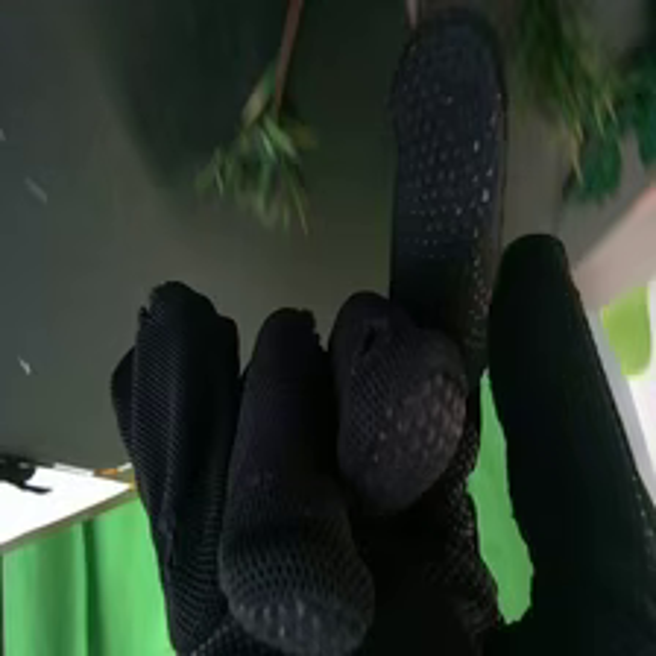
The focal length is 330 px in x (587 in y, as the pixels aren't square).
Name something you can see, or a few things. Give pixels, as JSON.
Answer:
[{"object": "needle-leaved sprig", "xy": [265, 150]}]

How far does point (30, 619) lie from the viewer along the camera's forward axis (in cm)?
106.9

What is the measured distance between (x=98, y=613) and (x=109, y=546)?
12.3 cm

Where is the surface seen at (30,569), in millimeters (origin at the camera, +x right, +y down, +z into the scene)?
(-994, 454, 1088)

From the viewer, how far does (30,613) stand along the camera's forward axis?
107.0 cm

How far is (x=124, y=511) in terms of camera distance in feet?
3.92

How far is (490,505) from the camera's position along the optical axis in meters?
1.16

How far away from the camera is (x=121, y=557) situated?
1.17 meters

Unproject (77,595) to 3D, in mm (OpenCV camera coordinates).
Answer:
(-861, 516, 1114)

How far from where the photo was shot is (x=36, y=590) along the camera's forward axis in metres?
1.08

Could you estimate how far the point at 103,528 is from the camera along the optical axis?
3.866ft

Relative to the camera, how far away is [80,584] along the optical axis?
1.12 metres
